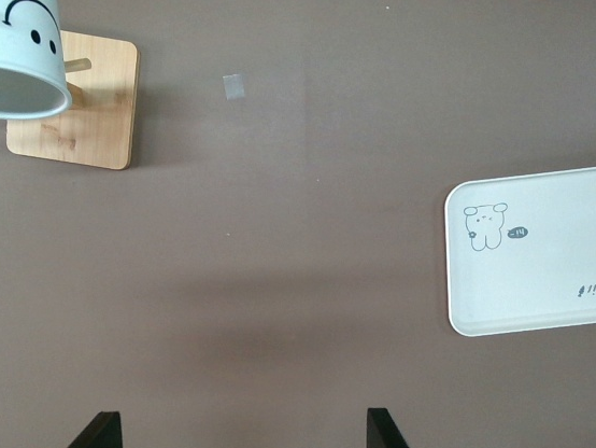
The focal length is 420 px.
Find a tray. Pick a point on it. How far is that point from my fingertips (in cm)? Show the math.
Where the fingertips would meet: pixel (247, 419), depth ≈ 16.4 cm
Tray: pixel (531, 236), depth ≈ 57.1 cm
Forward = object depth - fingertip depth = 57.1 - 16.4 = 40.7 cm
Right of the fingertips ≈ 36.7 cm
Down from the fingertips ≈ -9.8 cm
Total distance = √(forward² + right² + down²) = √(40.7² + 36.7² + (-9.8)²) = 55.7 cm
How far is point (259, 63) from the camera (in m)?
0.534
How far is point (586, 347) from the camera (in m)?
0.603
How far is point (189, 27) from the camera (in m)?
0.526
